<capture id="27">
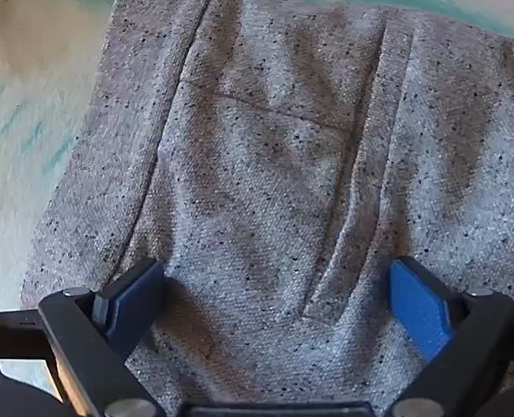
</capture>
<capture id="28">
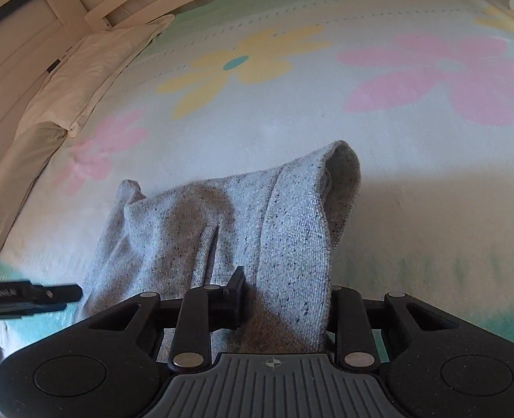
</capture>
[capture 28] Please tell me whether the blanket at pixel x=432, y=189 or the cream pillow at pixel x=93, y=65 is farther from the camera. the cream pillow
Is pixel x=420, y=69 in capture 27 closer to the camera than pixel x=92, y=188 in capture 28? yes
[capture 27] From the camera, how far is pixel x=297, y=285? about 14.2cm
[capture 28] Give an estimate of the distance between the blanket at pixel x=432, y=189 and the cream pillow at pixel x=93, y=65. about 105.6cm
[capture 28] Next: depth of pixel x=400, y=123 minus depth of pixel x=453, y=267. about 9.4cm
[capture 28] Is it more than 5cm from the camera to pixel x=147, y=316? yes
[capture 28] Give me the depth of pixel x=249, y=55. about 51.2cm
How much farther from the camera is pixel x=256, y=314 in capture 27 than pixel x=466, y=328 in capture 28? 8.2cm
